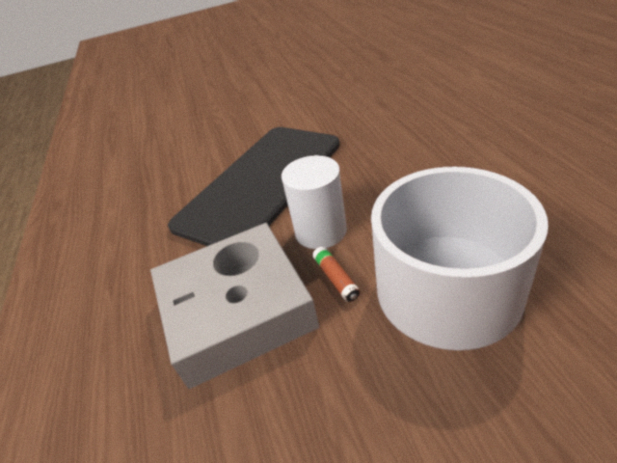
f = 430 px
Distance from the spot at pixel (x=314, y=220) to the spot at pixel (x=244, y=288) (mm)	66
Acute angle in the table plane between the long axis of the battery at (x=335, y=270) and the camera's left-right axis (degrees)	64
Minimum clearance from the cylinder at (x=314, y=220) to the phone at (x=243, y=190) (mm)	20
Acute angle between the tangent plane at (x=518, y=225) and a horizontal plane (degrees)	90
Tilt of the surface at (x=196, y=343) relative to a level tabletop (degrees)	0
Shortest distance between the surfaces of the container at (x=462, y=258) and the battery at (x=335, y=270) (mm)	10
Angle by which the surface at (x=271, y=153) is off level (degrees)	0
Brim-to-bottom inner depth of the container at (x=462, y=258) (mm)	51
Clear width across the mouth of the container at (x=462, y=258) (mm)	75
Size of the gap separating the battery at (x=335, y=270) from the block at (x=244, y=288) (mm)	20
